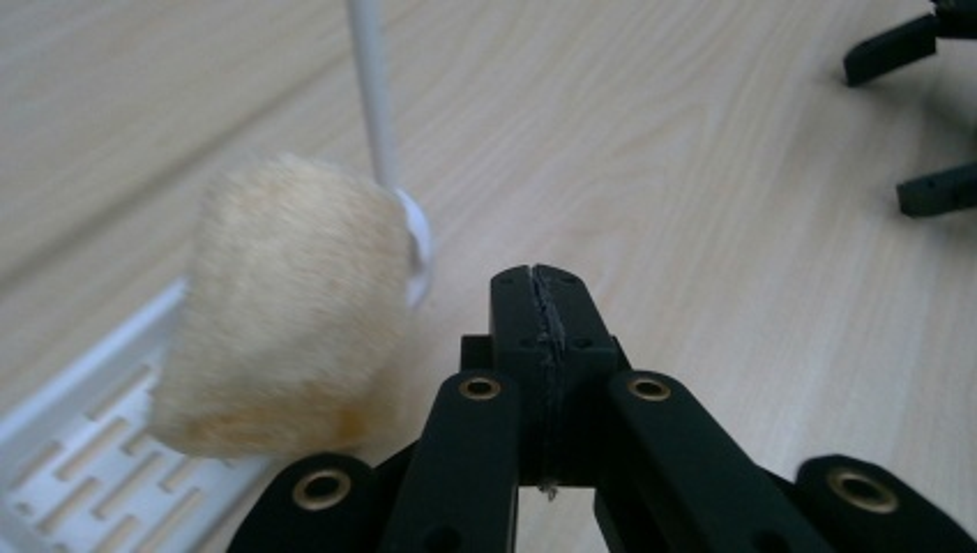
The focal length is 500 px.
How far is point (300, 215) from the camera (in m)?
0.132
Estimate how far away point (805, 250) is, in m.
0.226
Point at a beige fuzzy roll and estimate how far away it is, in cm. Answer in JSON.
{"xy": [289, 330], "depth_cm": 12.6}
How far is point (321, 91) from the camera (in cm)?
24.7
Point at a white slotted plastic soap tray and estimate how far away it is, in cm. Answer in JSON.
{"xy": [107, 491], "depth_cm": 15.2}
